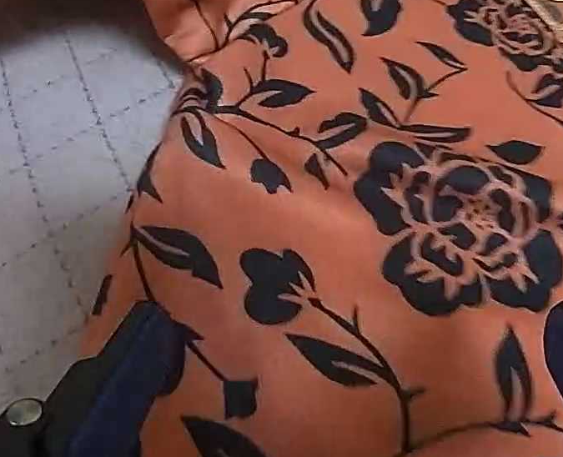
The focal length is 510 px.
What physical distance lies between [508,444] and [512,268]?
0.201ft

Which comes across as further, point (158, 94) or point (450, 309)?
point (158, 94)

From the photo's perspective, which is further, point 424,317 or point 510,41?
point 510,41

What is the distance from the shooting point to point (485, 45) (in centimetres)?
21.4

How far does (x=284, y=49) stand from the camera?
0.204m

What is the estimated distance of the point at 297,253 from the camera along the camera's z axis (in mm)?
157

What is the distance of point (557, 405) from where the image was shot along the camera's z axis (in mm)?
138

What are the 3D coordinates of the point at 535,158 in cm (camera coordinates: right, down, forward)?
(10.1, -2.6, 18.7)

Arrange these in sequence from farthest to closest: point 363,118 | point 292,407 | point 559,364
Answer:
point 363,118 → point 292,407 → point 559,364

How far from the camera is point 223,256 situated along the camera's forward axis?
0.154 meters

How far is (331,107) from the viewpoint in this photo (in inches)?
7.70

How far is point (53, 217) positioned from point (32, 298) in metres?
0.032

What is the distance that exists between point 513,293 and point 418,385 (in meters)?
0.047

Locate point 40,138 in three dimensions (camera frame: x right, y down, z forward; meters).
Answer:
(-0.100, -0.034, 0.193)

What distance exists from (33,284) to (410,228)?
132 millimetres

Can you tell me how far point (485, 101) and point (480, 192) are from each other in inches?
2.19

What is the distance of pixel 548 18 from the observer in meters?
0.226

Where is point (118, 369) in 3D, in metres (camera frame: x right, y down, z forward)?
(-0.030, 0.026, 0.089)

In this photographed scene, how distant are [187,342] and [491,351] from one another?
91mm

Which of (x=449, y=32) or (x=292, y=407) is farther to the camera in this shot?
(x=449, y=32)

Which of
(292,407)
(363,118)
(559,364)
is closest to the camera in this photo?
(559,364)

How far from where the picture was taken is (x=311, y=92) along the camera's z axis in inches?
7.84

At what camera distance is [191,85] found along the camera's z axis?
188 millimetres
